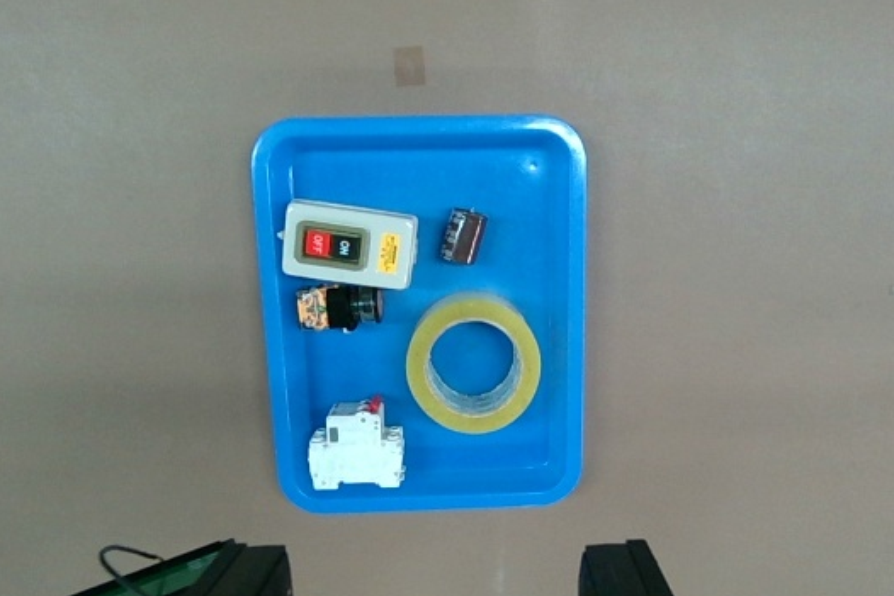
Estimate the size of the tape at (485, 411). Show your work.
Actual size ≈ 11.3 cm
Endpoints: (443, 425), (504, 302)
Size in the image = √((504 - 443)² + (425 - 302)²) = 137 px
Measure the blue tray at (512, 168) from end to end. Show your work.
Actual size ≈ 32.9 cm
Endpoints: (418, 118), (425, 509)
Size in the image = √((425 - 418)² + (509 - 118)²) = 391 px
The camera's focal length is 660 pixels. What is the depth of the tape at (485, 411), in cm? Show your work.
Distance from the camera = focal length × actual size / size in the image = 660 × 11.3 / 137 = 54.4 cm
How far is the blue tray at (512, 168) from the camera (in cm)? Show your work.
Distance from the camera = focal length × actual size / size in the image = 660 × 32.9 / 391 = 55.5 cm
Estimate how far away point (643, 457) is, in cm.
61.0
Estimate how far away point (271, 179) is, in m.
0.516
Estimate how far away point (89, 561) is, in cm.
60.6
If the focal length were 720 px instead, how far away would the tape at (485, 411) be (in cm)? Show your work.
Distance from the camera = focal length × actual size / size in the image = 720 × 11.3 / 137 = 59.4 cm
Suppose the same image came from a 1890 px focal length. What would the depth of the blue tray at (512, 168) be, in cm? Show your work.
Distance from the camera = focal length × actual size / size in the image = 1890 × 32.9 / 391 = 159.0 cm
